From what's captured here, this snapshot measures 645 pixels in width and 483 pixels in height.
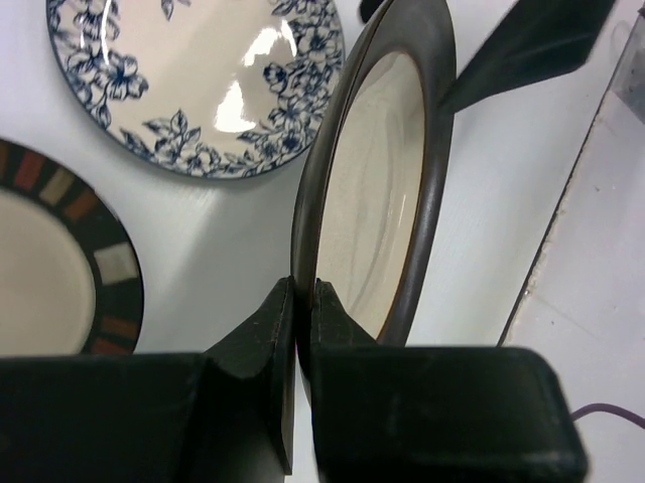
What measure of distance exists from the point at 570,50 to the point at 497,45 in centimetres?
4.6

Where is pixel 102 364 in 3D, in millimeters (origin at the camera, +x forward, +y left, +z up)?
(34, 19, -11)

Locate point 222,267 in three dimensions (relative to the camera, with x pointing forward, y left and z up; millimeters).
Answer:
(328, 86, -21)

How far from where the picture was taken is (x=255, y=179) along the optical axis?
334mm

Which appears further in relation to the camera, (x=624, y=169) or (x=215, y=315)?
(x=624, y=169)

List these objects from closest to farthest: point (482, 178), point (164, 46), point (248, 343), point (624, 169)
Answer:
point (248, 343) → point (164, 46) → point (482, 178) → point (624, 169)

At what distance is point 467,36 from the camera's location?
41.6 cm

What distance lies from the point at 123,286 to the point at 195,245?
6.1 centimetres

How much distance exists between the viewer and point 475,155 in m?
0.423

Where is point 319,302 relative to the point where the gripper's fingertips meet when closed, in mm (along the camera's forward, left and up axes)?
(-30, -5, 0)

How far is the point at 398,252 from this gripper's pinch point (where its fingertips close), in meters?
0.131

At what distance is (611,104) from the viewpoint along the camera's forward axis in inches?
19.62

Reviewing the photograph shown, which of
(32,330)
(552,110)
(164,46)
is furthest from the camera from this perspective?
(552,110)

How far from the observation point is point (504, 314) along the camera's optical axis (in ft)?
1.457

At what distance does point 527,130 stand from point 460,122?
98mm

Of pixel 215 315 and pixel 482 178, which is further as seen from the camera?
pixel 482 178

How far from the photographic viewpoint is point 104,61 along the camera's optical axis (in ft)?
0.929

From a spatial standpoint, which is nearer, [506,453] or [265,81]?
[506,453]

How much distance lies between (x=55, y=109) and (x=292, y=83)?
18.0 cm

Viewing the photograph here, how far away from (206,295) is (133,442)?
307 mm

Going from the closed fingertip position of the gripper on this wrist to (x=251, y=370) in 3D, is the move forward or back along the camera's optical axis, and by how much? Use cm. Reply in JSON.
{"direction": "back", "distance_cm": 8.1}

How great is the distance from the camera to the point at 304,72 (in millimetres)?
342

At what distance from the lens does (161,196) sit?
30.9cm

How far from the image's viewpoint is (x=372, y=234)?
23.3 cm

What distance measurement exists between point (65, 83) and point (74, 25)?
0.130 ft

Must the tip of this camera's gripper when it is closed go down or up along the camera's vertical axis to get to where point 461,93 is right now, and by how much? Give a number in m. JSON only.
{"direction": "up", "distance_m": 0.098}

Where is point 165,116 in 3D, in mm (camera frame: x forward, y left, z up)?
(301, 123, 97)
